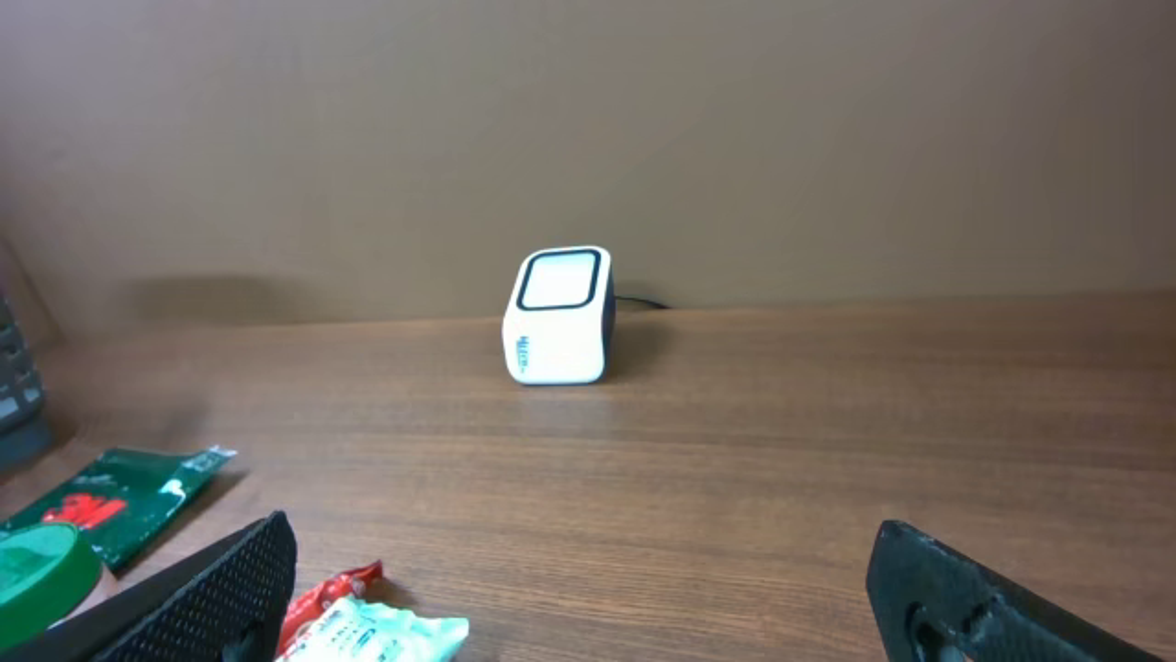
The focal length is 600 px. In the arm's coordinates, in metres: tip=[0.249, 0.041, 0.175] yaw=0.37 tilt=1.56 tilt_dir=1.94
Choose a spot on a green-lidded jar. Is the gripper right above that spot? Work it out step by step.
Green-lidded jar: pixel (56, 576)
Where the gripper would land: below the picture
Offset right in the picture ≈ -0.267 m
Offset up in the picture ≈ 0.130 m
Picture right, in the arm's axes = (cos(yaw), sin(yaw)) = (cos(0.37), sin(0.37)) = (0.932, 0.362)
Picture up, in the arm's axes = (-sin(yaw), cos(yaw)) = (-0.362, 0.932)
Move = offset right × picture right + offset up × picture up = -0.267 × (0.932, 0.362) + 0.130 × (-0.362, 0.932) = (-0.296, 0.025) m
Goal = tip + move = (0.249, 0.041) + (-0.296, 0.025) = (-0.047, 0.066) m
Length of the move = √((-0.296)² + 0.025²) = 0.297 m
Lined up (within 0.02 m)? 0.297 ≥ 0.02, so no
